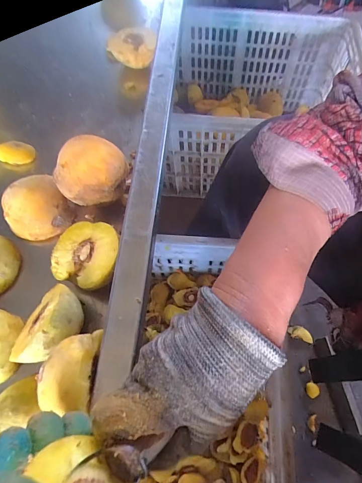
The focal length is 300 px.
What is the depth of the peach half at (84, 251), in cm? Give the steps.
Endpoints: (86, 221), (86, 290)
Actual size ~ 6.4 cm
Size in the image = 290 - 221 = 69 px
Distance = focal length * actual size / size in the image = 300 * 6.4 / 69 = 27.8 cm
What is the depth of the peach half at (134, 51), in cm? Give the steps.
Endpoints: (106, 48), (155, 48)
Actual size ~ 6.6 cm
Size in the image = 155 - 106 = 49 px
Distance = focal length * actual size / size in the image = 300 * 6.6 / 49 = 40.4 cm
